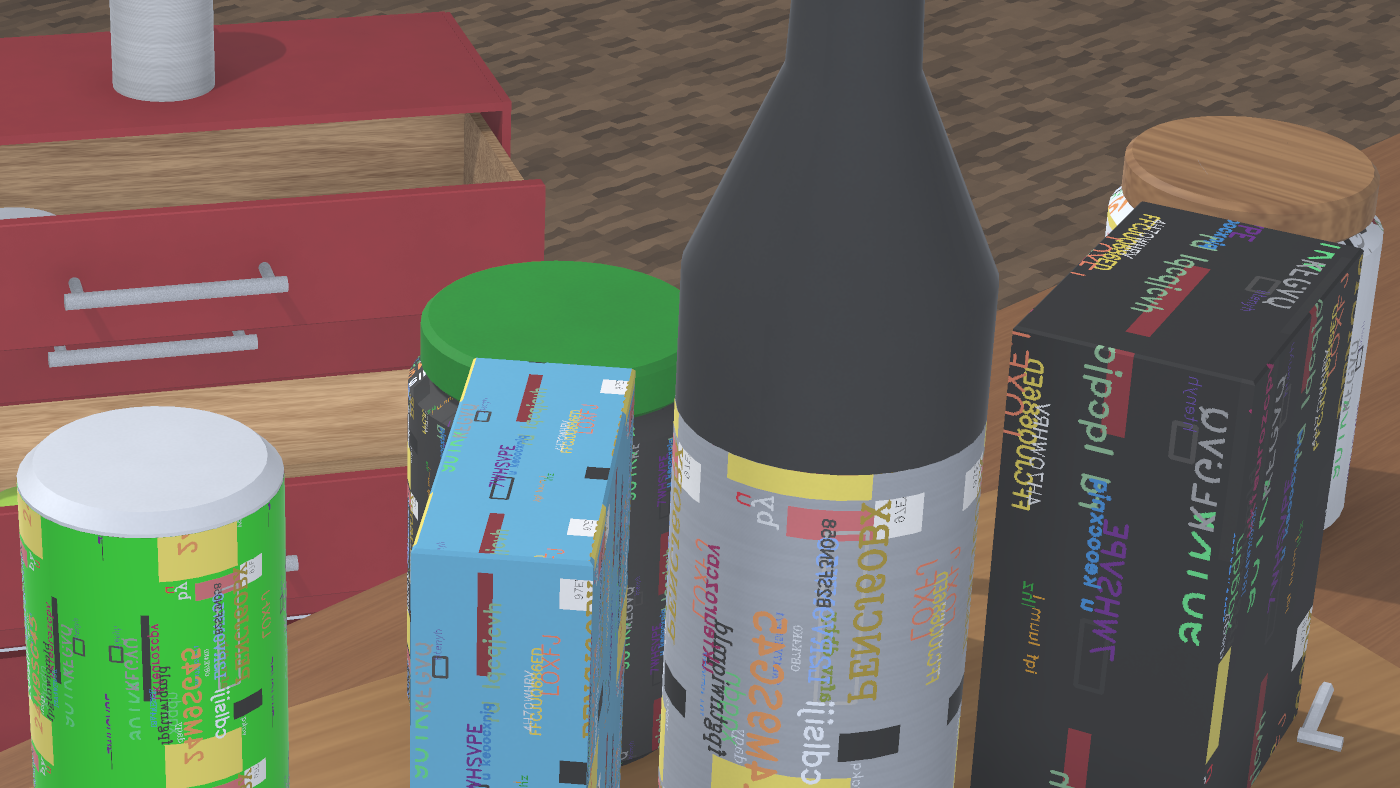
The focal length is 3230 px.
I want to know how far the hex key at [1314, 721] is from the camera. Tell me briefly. Approximately 94.3 cm.
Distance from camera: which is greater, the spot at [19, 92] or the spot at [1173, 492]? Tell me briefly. Probably the spot at [19, 92].
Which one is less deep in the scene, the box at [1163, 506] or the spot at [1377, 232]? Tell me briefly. The box at [1163, 506] is in front.
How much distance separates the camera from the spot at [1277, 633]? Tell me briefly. Roughly 90.0 cm from the viewpoint.
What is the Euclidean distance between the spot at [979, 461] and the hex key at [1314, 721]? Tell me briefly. Around 21.4 cm.
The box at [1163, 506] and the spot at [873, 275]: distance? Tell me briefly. Looks like 13.6 cm.
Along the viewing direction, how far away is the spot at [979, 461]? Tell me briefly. I'd estimate 77.8 cm.
